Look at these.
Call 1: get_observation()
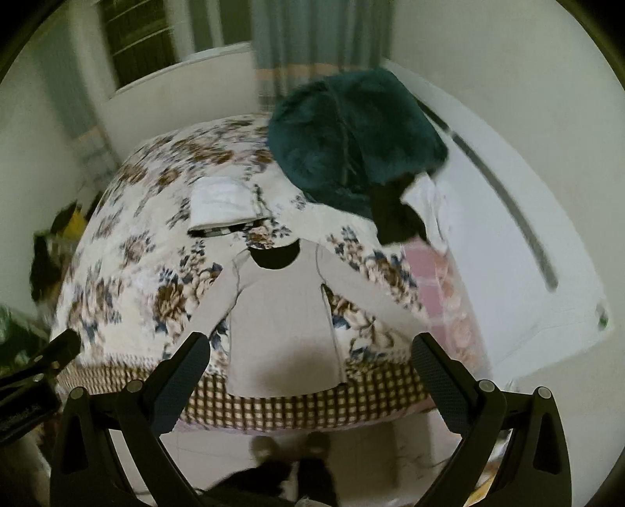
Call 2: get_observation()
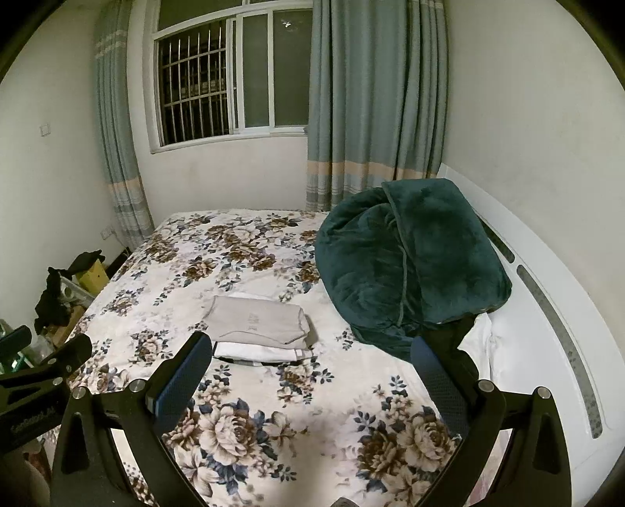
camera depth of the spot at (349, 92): 1.199 m
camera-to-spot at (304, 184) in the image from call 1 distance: 0.781 m
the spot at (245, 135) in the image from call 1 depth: 1.038 m
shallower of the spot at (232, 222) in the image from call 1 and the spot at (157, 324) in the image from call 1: the spot at (157, 324) in the image from call 1
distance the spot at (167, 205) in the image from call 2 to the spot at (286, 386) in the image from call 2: 1.883 m
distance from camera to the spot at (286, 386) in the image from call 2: 0.672 m
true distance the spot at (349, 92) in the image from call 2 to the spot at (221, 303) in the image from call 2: 1.359 m
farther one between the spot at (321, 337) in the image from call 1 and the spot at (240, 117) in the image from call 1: the spot at (240, 117) in the image from call 1
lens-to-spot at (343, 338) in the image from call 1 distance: 0.524 m
